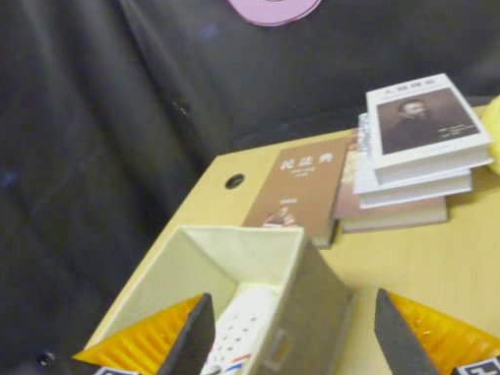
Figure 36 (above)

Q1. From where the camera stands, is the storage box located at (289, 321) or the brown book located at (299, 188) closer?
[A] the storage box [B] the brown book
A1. A

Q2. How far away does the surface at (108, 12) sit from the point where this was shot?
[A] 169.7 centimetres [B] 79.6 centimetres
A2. B

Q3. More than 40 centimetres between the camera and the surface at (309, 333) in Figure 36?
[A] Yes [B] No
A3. B

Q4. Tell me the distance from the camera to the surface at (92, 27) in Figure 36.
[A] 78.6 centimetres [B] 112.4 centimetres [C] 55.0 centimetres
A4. A

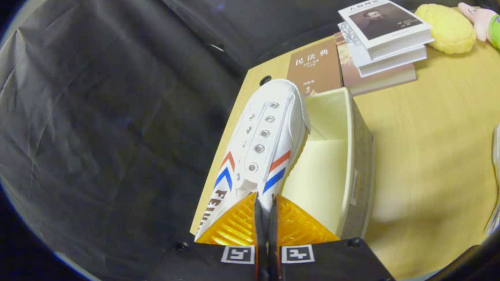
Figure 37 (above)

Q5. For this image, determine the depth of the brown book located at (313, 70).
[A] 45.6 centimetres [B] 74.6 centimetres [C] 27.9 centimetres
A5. A

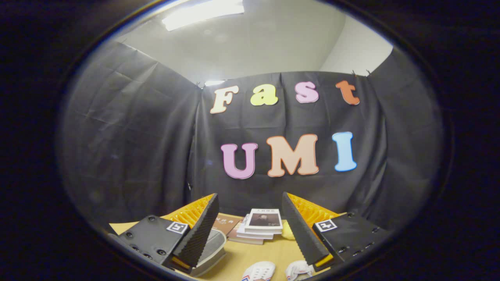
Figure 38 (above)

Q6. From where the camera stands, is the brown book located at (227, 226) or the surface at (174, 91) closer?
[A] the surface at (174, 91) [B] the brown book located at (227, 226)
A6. B

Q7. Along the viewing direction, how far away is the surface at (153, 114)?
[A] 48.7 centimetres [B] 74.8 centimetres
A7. B

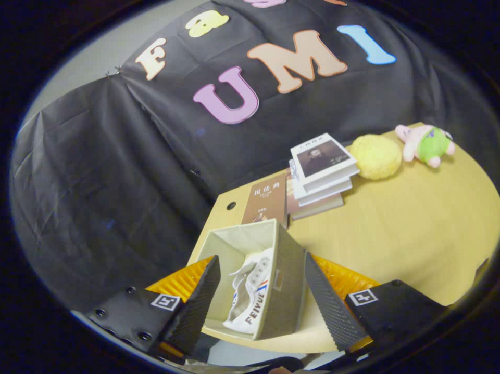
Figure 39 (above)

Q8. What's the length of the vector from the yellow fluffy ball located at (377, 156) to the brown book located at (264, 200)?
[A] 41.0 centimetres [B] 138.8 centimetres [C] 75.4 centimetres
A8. A

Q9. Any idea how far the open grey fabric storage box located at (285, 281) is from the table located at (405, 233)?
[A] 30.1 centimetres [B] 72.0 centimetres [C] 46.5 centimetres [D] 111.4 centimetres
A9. A

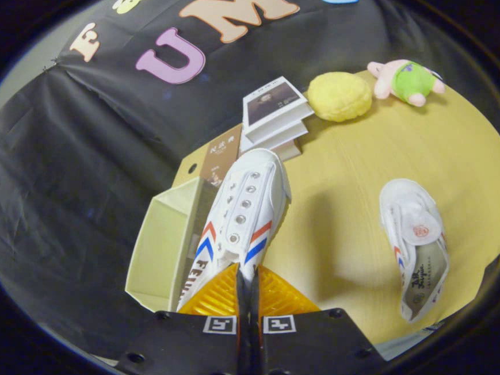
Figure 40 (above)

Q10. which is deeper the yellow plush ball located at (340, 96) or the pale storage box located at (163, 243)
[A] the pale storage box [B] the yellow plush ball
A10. A

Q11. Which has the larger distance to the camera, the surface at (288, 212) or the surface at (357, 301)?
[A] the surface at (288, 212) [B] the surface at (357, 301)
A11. A

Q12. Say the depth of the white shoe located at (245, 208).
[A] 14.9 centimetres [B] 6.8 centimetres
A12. A

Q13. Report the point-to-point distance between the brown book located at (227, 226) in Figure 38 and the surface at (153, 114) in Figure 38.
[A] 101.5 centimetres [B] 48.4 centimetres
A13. A

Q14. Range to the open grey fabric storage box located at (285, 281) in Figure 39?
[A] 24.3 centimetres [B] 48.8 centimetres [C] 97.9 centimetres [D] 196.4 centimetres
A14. A

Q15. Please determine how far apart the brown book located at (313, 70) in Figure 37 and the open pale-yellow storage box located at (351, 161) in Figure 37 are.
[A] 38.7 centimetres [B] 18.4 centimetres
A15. A

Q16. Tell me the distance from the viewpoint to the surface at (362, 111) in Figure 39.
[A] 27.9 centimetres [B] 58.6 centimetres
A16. B

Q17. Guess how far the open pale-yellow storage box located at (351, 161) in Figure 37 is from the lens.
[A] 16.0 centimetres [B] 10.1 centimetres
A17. A

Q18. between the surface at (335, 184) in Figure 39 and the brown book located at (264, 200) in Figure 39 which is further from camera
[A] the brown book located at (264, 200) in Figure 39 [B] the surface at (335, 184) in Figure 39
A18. A

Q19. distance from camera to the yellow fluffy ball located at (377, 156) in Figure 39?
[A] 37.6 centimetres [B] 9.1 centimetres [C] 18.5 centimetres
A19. A

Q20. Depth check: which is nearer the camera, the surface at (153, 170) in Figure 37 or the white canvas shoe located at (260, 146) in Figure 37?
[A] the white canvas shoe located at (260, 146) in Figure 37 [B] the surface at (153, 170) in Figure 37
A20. A

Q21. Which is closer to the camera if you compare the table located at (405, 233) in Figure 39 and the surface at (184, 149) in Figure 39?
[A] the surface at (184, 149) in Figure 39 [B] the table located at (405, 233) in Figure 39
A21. B

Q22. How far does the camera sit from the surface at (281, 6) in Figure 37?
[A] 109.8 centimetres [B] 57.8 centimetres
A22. B

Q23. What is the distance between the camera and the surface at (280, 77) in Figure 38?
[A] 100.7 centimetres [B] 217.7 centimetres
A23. A

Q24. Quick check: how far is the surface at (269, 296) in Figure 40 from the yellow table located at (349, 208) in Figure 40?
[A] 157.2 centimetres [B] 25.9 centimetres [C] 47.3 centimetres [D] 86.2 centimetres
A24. B

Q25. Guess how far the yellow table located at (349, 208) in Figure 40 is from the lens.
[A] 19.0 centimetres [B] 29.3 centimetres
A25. B

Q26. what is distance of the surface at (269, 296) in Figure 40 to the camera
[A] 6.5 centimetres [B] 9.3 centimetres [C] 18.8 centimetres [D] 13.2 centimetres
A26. B

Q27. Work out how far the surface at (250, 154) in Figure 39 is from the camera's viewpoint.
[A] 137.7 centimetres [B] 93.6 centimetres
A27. B

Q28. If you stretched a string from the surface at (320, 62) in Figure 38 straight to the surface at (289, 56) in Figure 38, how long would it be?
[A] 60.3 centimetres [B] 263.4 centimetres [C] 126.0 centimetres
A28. A

